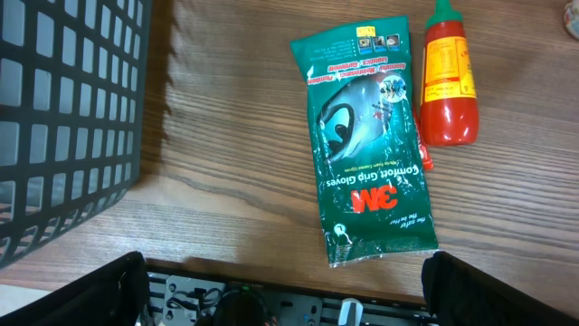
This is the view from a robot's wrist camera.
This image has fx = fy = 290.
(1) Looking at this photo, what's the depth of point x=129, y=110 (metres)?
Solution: 0.328 metres
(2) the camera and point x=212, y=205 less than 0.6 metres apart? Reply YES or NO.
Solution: YES
